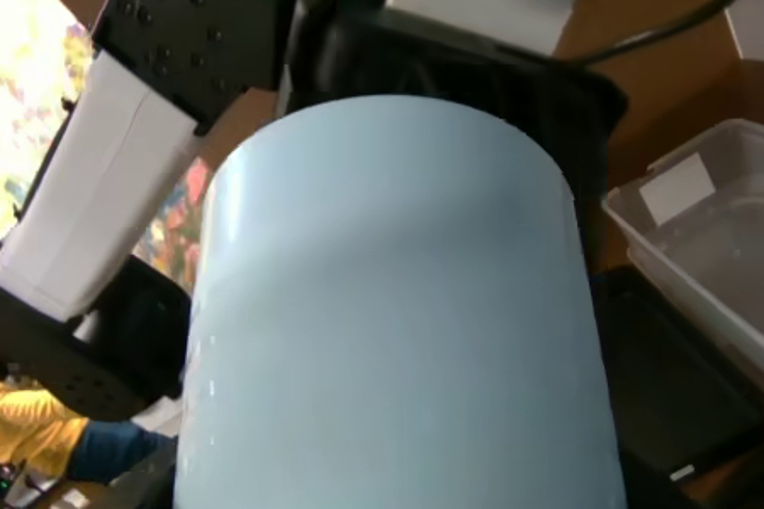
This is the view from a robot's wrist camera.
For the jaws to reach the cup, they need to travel zero centimetres to the right, four centimetres up and one centimetre back.
